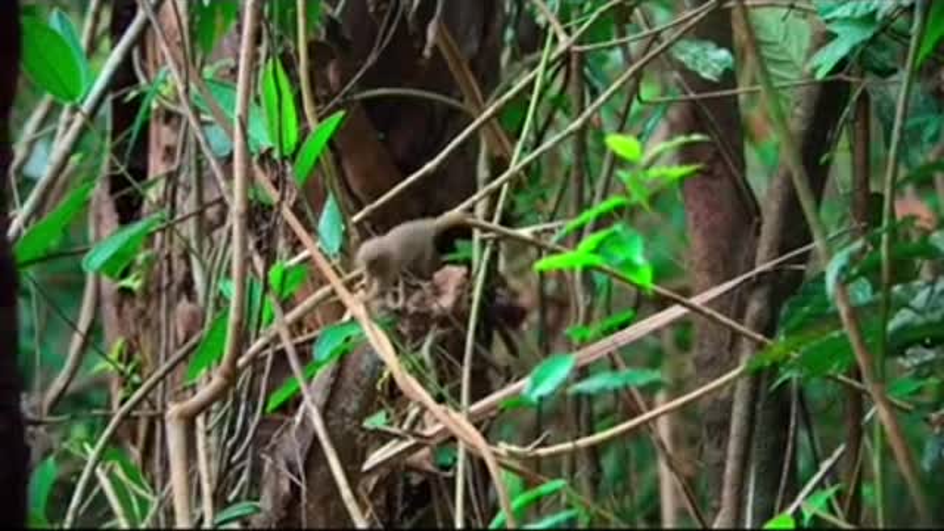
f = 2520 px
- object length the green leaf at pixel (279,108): 0.11 m.
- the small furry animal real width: 0.06 m.
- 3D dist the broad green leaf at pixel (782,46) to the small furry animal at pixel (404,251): 1.21 m.
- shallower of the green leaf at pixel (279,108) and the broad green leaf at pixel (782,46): The green leaf.
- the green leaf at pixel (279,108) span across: 0.04 m.
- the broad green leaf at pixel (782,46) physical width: 0.07 m.
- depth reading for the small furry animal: 2.59 m.
